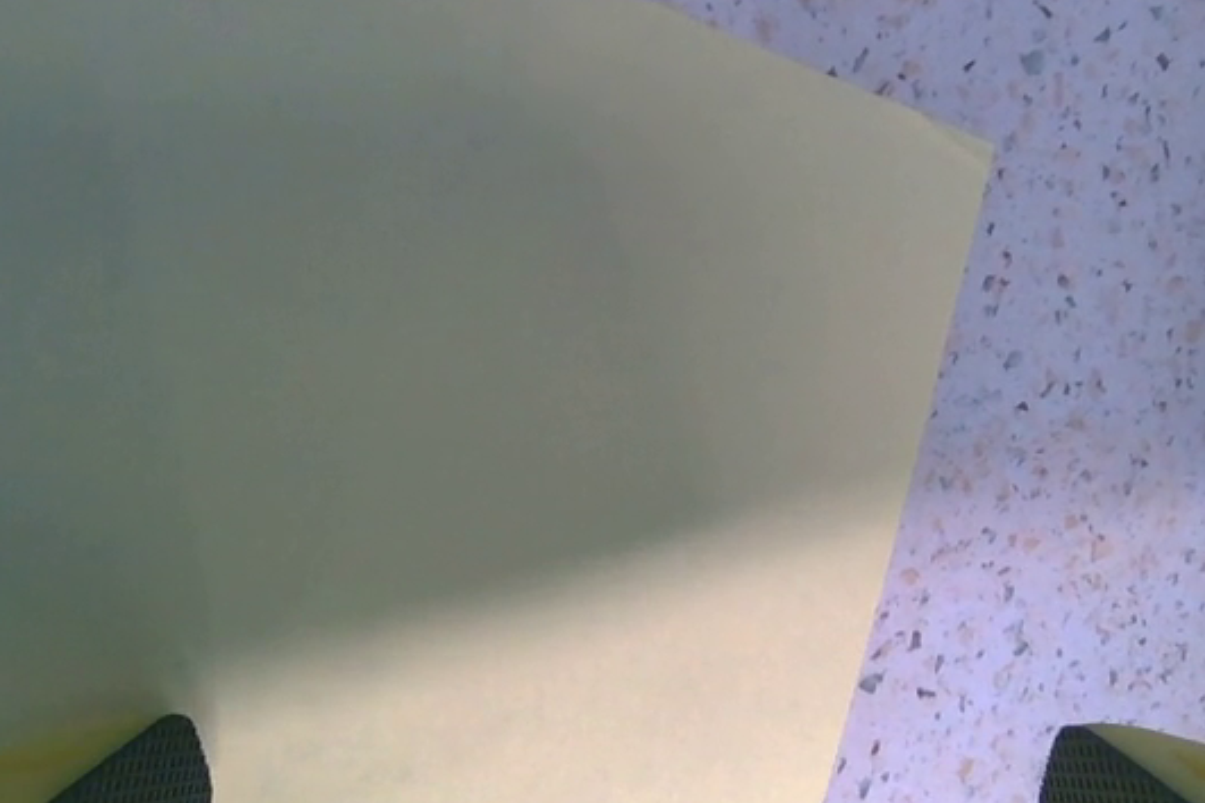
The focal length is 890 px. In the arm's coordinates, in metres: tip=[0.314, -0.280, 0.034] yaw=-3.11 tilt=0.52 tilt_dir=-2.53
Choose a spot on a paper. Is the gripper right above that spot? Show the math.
Paper: at (425, 386)
Spot straight below the gripper: (544, 670)
Gap right in the picture ~ -0.014 m
Gap up in the picture ~ 0.037 m
Picture right, in the arm's axes = (cos(yaw), sin(yaw)) = (cos(-3.11), sin(-3.11)) = (-1.000, -0.032)
Picture up, in the arm's axes = (-sin(yaw), cos(yaw)) = (0.032, -1.000)
Move = gap right * picture right + gap up * picture up = -0.014 * (-1.000, -0.032) + 0.037 * (0.032, -1.000) = (0.015, -0.037) m
Goal = tip + move = (0.314, -0.280) + (0.015, -0.037) = (0.329, -0.317) m
Length of the move = sqrt(0.015**2 + (-0.037)**2) = 0.040 m
Lined up (within 0.02 m)? 0.040 >= 0.02, so no
